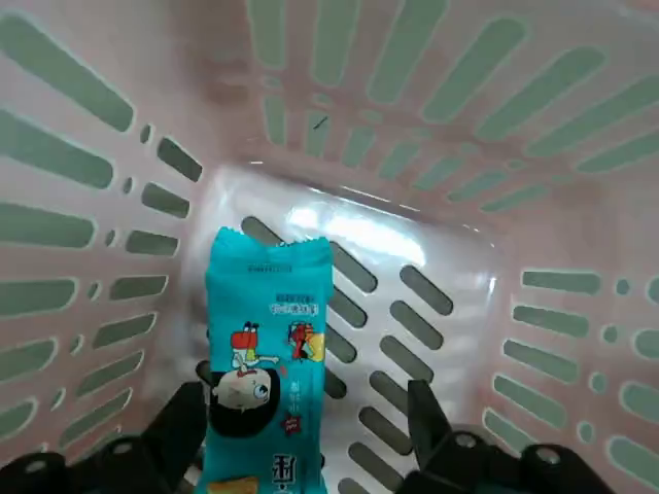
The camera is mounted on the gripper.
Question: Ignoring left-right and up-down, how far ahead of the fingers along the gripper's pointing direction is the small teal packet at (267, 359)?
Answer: 0.6 cm

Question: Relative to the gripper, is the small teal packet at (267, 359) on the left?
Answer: Yes

